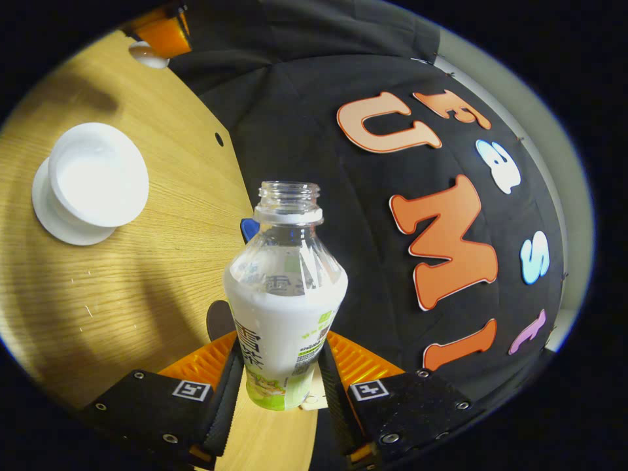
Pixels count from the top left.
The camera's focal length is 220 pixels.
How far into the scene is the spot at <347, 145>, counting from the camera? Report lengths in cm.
57.0 cm
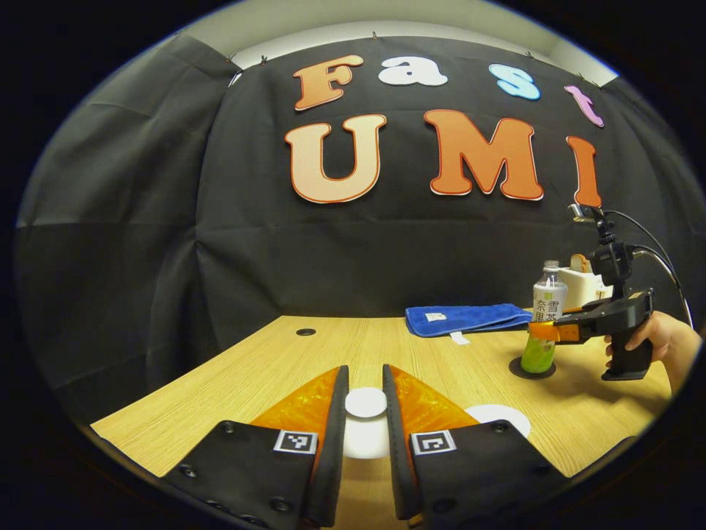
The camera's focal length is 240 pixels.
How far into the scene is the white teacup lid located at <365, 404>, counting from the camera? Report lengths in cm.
9.7 cm
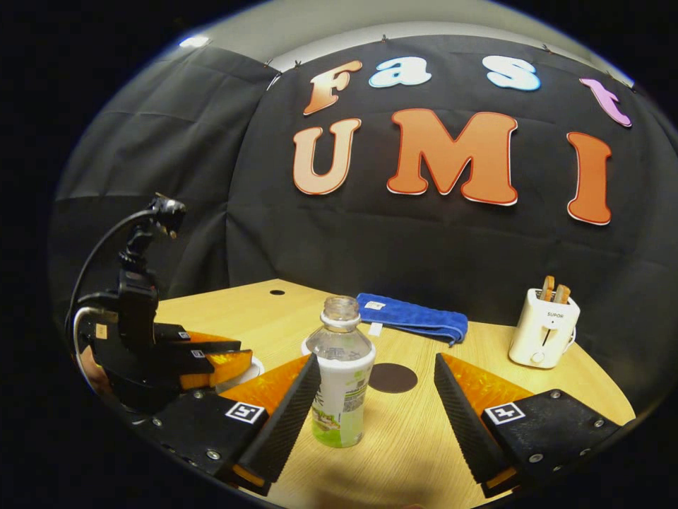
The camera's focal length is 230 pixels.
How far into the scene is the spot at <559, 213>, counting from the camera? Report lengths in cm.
34.3 cm
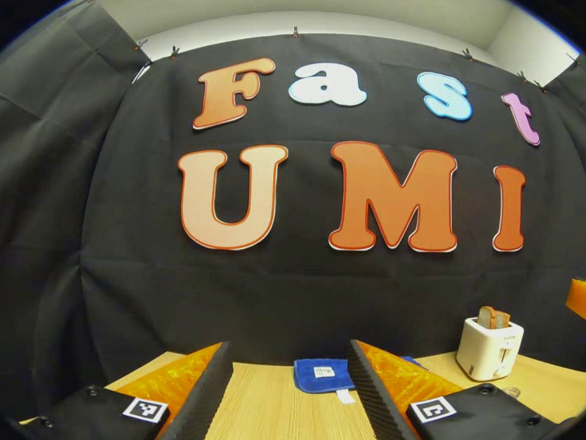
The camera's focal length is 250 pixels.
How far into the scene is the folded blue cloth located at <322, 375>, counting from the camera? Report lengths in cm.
50.8 cm
